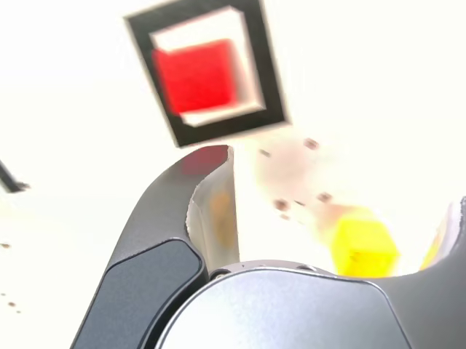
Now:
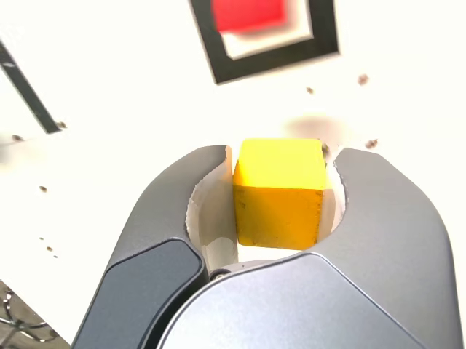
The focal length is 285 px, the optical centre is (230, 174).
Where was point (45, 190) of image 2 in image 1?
[8, 247]
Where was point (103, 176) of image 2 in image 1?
[70, 232]
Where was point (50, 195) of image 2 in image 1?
[14, 251]
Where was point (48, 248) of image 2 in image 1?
[12, 303]
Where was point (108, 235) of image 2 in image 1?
[77, 288]
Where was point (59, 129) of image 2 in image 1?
[21, 189]
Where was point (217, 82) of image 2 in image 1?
[180, 146]
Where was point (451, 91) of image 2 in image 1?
[390, 152]
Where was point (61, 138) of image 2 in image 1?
[25, 198]
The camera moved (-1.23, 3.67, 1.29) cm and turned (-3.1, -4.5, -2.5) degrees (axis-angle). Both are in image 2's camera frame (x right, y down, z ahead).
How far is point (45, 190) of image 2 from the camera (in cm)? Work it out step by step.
Same point in image 1: (8, 247)
Lens distortion: small
Corrected for the turn = (8, 247) rotated by (3.1, 4.5, 2.5) degrees = (42, 219)
Disparity in y = 219 − 190 = 29 px
Pixels from centre = 219 − 174 = 45 px
Depth = (focal length × move down − pixels from centre × move ahead) ÷ disparity = (285 × 3.67 − 45 × 1.29) ÷ 29 = (1045.95 − 58.05) ÷ 29 = 987.9 ÷ 29 = 34.1 cm
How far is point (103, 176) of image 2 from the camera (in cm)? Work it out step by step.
Same point in image 1: (70, 232)
Lens distortion: small
Corrected for the turn = (70, 232) rotated by (3.1, 4.5, 2.5) degrees = (98, 208)
Disparity in y = 208 − 176 = 32 px
Pixels from centre = 208 − 174 = 34 px
Depth = (focal length × move down − pixels from centre × move ahead) ÷ disparity = (285 × 3.67 − 34 × 1.29) ÷ 32 = (1045.95 − 43.86) ÷ 32 = 1002.09 ÷ 32 = 31.3 cm
